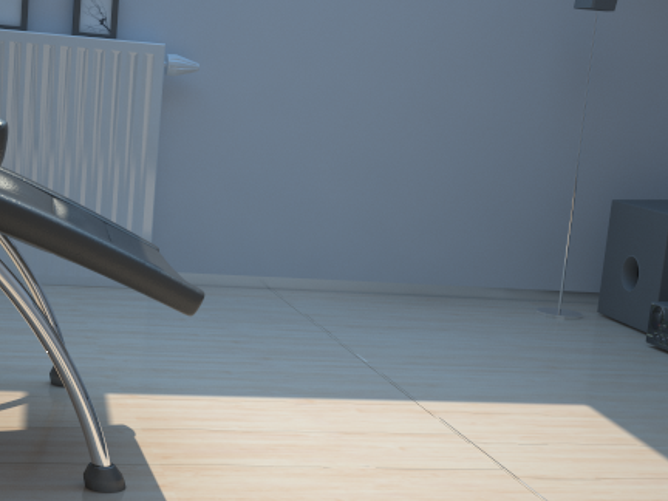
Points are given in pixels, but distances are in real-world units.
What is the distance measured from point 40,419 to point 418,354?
1344 mm

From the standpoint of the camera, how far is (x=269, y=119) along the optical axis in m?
4.68

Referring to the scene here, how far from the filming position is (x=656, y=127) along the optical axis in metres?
5.08

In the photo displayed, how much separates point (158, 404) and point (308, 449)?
42 centimetres

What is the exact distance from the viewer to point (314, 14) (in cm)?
467

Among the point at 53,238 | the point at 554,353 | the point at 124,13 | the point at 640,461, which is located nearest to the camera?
the point at 53,238

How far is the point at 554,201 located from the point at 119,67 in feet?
5.45

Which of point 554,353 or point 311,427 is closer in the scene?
point 311,427

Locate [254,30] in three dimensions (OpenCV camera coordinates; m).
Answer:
(-0.27, -0.73, 4.62)

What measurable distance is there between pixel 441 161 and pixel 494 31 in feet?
1.59

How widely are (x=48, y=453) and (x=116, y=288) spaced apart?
1.91m

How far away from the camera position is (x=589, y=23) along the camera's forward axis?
4952mm

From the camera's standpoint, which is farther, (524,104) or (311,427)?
(524,104)

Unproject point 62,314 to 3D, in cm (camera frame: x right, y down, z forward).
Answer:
(-79, 19, 396)

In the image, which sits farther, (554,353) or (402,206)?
(402,206)

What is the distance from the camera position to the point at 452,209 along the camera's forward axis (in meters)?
4.91

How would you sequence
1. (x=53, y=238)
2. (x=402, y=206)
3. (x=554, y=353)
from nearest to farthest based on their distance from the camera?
(x=53, y=238) → (x=554, y=353) → (x=402, y=206)

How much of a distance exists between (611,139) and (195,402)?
2469mm

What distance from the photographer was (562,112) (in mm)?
4971

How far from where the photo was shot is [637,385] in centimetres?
374

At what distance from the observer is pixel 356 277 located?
15.9ft

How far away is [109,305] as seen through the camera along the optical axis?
4.18m

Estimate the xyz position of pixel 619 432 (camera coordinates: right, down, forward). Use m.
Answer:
(0.67, 0.42, 3.20)
